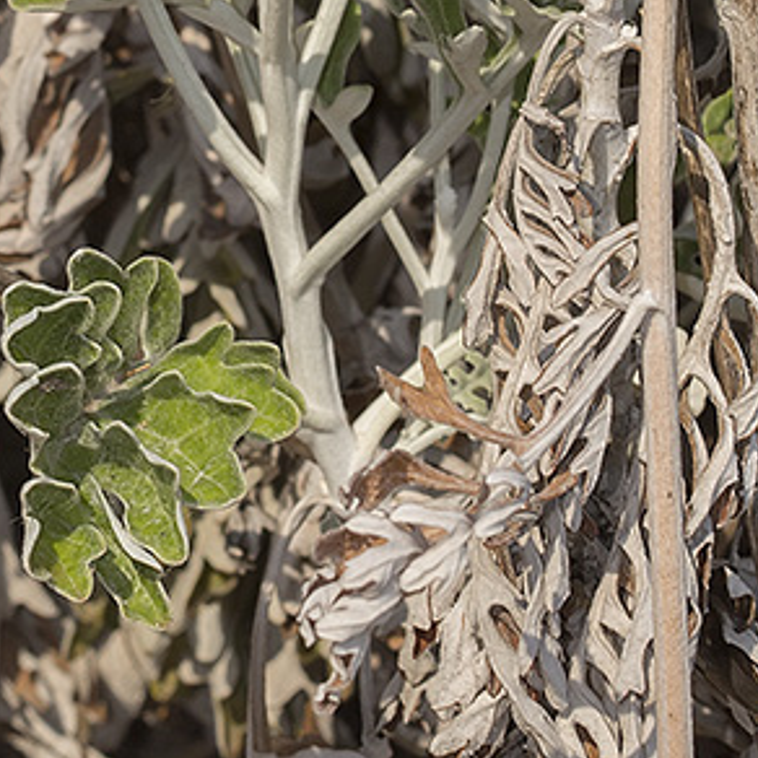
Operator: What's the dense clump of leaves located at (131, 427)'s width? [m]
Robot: 0.045 metres
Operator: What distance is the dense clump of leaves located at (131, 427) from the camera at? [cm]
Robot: 43.1 centimetres
